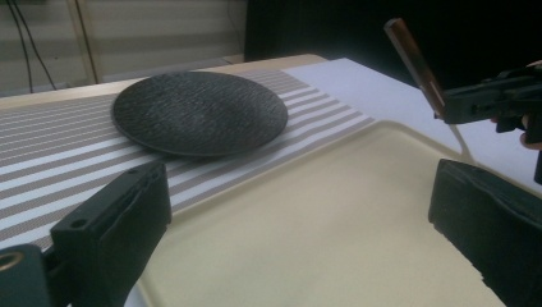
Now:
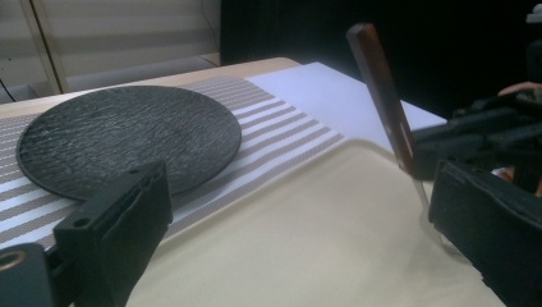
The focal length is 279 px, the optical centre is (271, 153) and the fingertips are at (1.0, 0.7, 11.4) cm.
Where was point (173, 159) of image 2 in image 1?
[230, 129]
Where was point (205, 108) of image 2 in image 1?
[252, 91]
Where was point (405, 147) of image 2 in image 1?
[438, 100]
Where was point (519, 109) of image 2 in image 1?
[536, 76]
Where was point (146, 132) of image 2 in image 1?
[204, 108]
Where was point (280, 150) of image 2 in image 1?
[320, 127]
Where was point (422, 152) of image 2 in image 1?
[451, 101]
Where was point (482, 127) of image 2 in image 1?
[501, 86]
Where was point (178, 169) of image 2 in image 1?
[236, 137]
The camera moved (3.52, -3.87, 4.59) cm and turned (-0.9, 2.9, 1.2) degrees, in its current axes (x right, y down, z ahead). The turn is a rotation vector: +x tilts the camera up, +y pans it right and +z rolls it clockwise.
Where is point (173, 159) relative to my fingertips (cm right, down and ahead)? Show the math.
Same point in image 1: (230, 129)
Lens distortion: small
Without the rotation = (230, 129) rotated by (0.9, -2.9, -1.2) degrees = (215, 125)
Parallax in x = 215 − 173 = 42 px
Pixels from centre = 215 − 271 = -56 px
Depth = (focal length × move right − pixels from centre × move ahead) ÷ parallax = (279 × 3.52 − (-56) × 4.59) ÷ 42 = (982.08 − (-257.04)) ÷ 42 = 1239.12 ÷ 42 = 29.5 cm
Right of the camera = (x − centre x) × depth ÷ focal length = (173 − 271) × 29.5 ÷ 279 = -10.4 cm
Down from the camera = (y − centre y) × depth ÷ focal length = (159 − 153) × 29.5 ÷ 279 = 0.6 cm
From the fingertips = (right, down, depth) − fingertips = (-10.4, 0.6, 29.5) − (1.0, 0.7, 11.4) = (-11.4, -0.1, 18.1) cm
Between the fingers? no
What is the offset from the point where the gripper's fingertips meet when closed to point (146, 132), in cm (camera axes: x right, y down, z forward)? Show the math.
Same point in image 1: (204, 108)
Lens distortion: small
Without the rotation = (204, 108) rotated by (0.9, -2.9, -1.2) degrees = (188, 104)
Parallax in x = 188 − 146 = 42 px
Pixels from centre = 188 − 271 = -83 px
Depth = (focal length × move right − pixels from centre × move ahead) ÷ parallax = (279 × 3.52 − (-83) × 4.59) ÷ 42 = (982.08 − (-380.97)) ÷ 42 = 1363.05 ÷ 42 = 32.5 cm
Right of the camera = (x − centre x) × depth ÷ focal length = (146 − 271) × 32.5 ÷ 279 = -14.6 cm
Down from the camera = (y − centre y) × depth ÷ focal length = (132 − 153) × 32.5 ÷ 279 = -2.4 cm
From the fingertips = (right, down, depth) − fingertips = (-14.6, -2.4, 32.5) − (1.0, 0.7, 11.4) = (-15.6, -3.1, 21.1) cm
Between the fingers? no
